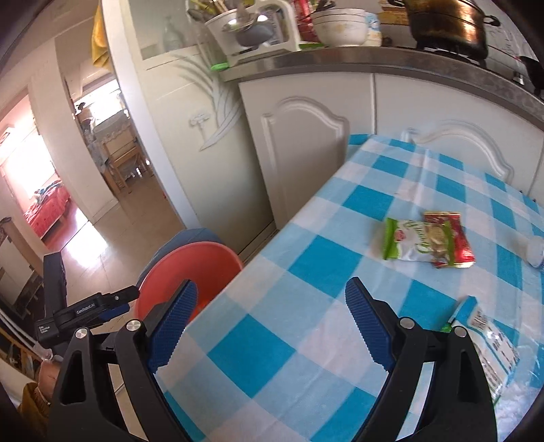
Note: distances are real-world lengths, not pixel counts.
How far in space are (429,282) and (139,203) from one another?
2.23 meters

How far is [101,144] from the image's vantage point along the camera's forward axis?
151.1 cm

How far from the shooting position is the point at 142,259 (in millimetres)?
1201

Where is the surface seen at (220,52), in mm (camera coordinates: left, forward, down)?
(172, 493, -564)

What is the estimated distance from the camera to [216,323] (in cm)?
17.3

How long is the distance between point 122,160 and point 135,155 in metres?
0.21

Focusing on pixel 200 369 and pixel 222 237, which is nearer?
pixel 200 369

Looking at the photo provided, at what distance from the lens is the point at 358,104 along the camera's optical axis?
37.3 cm

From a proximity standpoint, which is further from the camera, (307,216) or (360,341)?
(307,216)

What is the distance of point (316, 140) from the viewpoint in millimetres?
515

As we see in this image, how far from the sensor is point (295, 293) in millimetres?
183

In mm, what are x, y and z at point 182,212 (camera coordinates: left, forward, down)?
(288, 617, -40)

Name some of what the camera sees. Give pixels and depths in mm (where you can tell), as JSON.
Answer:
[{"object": "checked tablecloth", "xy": [316, 262], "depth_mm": 203}, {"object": "green packet", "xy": [405, 243], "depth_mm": 172}, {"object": "white bottle", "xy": [536, 252]}, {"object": "blue-and-white bag", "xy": [490, 343]}, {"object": "red packet", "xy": [460, 246]}]

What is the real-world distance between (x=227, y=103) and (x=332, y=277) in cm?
66.1

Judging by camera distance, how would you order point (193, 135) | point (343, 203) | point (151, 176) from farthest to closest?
point (151, 176)
point (193, 135)
point (343, 203)

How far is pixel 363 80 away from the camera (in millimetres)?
327

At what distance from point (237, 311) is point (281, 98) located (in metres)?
0.52

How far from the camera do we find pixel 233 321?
6.80 inches
